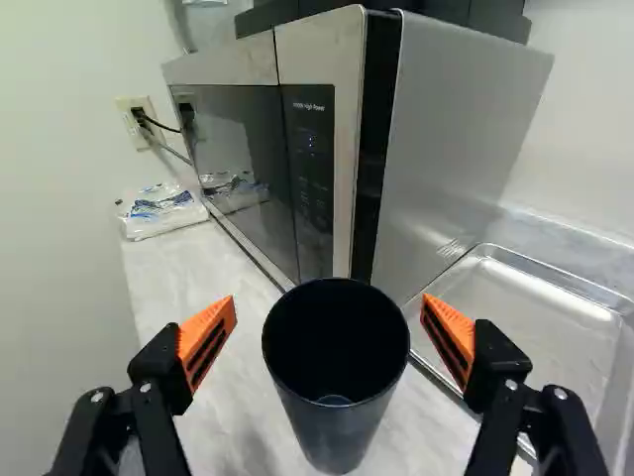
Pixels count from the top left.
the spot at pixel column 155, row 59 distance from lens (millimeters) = 501
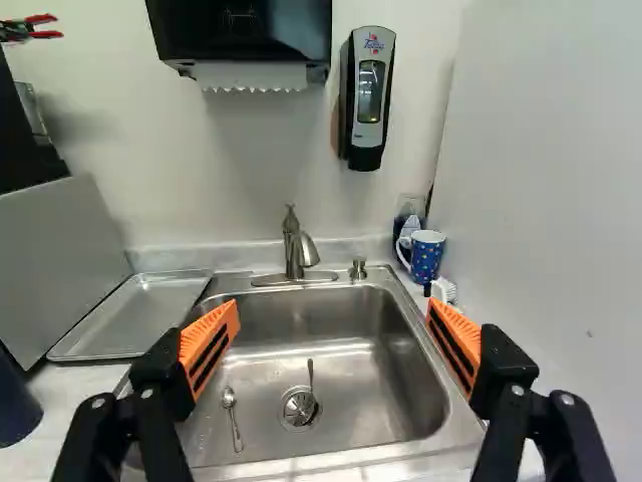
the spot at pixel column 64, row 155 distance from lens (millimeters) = 608
